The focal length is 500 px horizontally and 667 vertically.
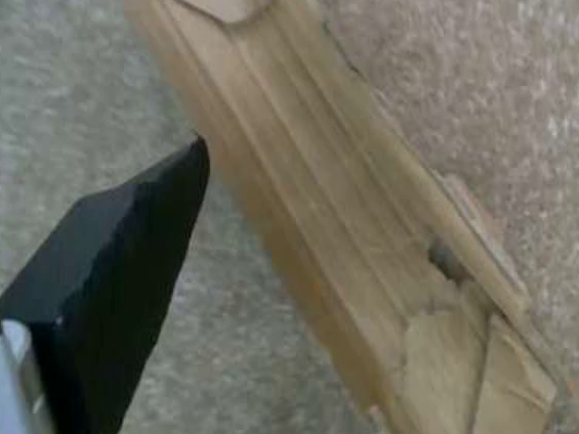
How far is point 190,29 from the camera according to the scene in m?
0.184

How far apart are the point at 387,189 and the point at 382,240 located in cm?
1.3

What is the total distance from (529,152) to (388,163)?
0.062 m

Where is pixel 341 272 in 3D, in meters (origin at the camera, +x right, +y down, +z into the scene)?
(0.018, 0.014, 0.167)

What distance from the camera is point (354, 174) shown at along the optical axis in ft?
0.565

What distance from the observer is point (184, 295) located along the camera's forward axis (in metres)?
0.187

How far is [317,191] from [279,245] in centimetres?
1.9

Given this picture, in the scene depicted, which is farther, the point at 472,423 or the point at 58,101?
the point at 58,101

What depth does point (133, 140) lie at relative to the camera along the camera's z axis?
0.199m

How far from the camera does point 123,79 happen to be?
20.4 cm

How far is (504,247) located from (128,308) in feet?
0.442

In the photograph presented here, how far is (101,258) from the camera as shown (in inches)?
3.44

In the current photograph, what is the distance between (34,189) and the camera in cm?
19.9

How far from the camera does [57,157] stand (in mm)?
201

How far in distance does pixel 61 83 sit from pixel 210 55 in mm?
64

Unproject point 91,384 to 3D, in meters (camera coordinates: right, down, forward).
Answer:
(-0.029, 0.019, 0.083)

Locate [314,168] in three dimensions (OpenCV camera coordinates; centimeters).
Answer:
(0.9, -1.3, 17.3)

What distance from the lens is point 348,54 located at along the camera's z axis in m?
0.196

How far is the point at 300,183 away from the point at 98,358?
0.097 m
